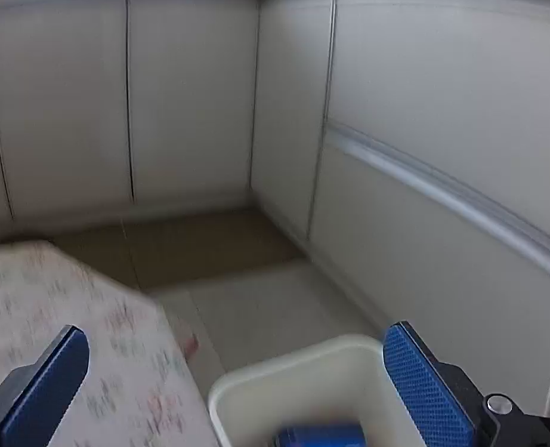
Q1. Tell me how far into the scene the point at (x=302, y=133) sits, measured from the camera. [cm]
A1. 92.4 cm.

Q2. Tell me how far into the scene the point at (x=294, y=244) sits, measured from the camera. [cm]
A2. 112.1 cm.

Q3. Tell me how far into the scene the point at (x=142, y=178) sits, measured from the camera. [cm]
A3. 107.5 cm.

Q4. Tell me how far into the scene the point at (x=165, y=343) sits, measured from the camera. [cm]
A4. 40.2 cm.

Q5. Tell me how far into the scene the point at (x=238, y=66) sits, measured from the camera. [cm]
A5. 105.1 cm.

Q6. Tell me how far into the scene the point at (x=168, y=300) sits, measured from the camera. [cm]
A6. 84.2 cm.

